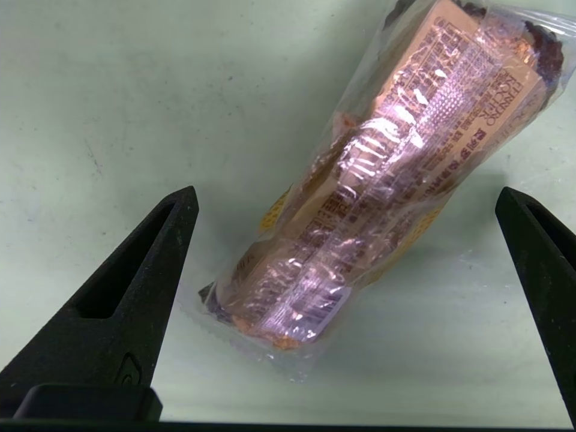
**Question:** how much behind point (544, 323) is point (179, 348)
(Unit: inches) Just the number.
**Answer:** 3.0

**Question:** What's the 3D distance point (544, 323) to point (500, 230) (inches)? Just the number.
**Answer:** 1.9

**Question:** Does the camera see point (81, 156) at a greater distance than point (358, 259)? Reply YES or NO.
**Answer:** YES

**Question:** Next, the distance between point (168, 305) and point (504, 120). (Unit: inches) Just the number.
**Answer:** 3.7

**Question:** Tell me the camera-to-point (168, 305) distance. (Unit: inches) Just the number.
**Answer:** 3.9

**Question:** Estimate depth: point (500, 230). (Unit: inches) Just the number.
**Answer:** 5.0

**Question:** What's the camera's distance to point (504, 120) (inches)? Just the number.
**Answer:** 3.5

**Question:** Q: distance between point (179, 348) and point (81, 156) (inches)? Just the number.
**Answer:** 3.3

